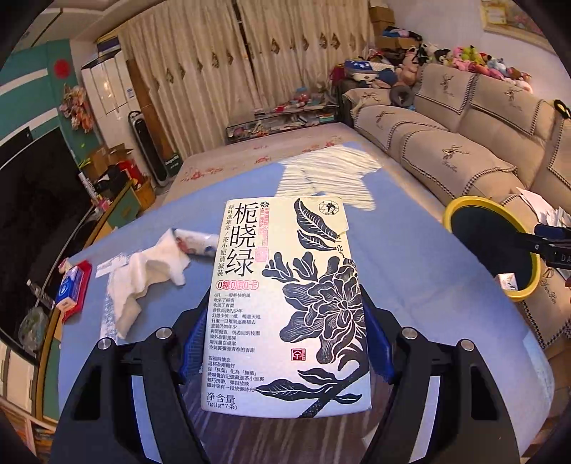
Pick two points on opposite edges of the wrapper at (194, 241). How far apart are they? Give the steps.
Actual size ~ 2.8 cm
Endpoints: (193, 254), (196, 231)
Size in pixels = sqrt((196 - 193)**2 + (254 - 231)**2) = 23 px
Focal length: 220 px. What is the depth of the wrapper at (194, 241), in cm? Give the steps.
Distance from the camera = focal length * actual size / size in pixels = 220 * 2.8 / 23 = 26.8 cm
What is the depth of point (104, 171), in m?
1.424
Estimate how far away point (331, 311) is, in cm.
8.8
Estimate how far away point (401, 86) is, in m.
1.510
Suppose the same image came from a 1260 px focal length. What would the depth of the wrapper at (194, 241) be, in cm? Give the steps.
Distance from the camera = focal length * actual size / size in pixels = 1260 * 2.8 / 23 = 153.4 cm
